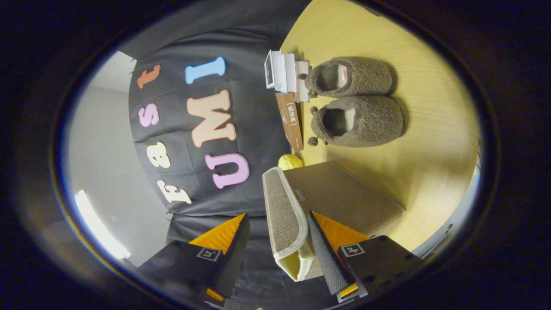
Prompt: Let me know the depth of the point at (212, 192).
Options: 1027 mm | 2198 mm
Response: 1027 mm

Prompt: Tell me if the point at (267, 119) is farther away than the point at (320, 198).
Options: Yes | No
Response: Yes

Prompt: What's the range from the camera to the point at (256, 194)?
Options: 532 mm | 1087 mm
Response: 1087 mm

Prompt: Tell me the distance between the camera and the point at (259, 252).
Options: 824 mm | 1198 mm
Response: 824 mm

Prompt: Estimate how far from the lens the point at (317, 160) is.
Options: 482 mm | 1135 mm | 740 mm | 1741 mm
Response: 482 mm

Prompt: Give the depth of the point at (304, 177) relative to the camera.
Options: 50 mm | 293 mm | 90 mm | 162 mm
Response: 293 mm

